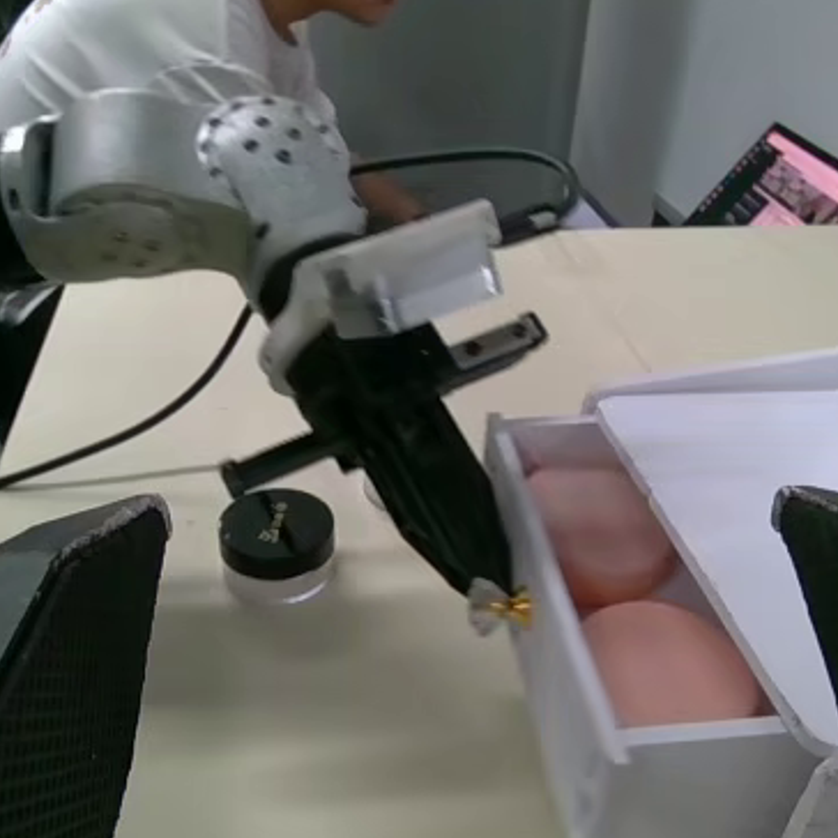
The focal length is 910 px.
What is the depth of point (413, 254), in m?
0.253
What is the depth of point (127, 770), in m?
0.086
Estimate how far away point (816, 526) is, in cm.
9.4
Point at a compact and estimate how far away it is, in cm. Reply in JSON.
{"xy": [279, 532], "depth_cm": 39.6}
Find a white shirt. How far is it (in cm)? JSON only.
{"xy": [160, 14], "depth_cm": 92.1}
